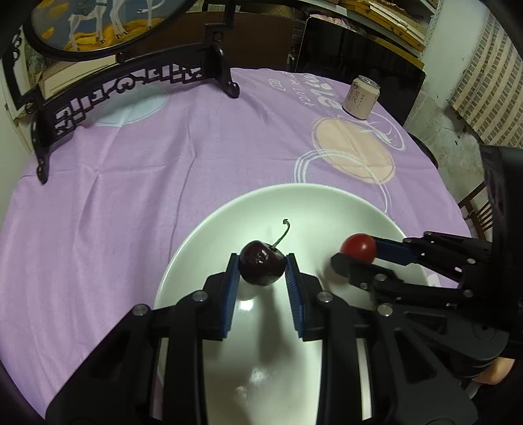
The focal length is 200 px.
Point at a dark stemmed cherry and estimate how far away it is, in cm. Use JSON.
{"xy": [262, 263], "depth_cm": 10.7}
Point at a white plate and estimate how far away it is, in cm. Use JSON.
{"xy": [262, 375], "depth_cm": 11.6}
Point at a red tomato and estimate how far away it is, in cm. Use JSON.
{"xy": [360, 245], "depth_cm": 14.7}
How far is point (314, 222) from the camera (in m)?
0.192
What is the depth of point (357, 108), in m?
0.358
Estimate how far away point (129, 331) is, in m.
0.049
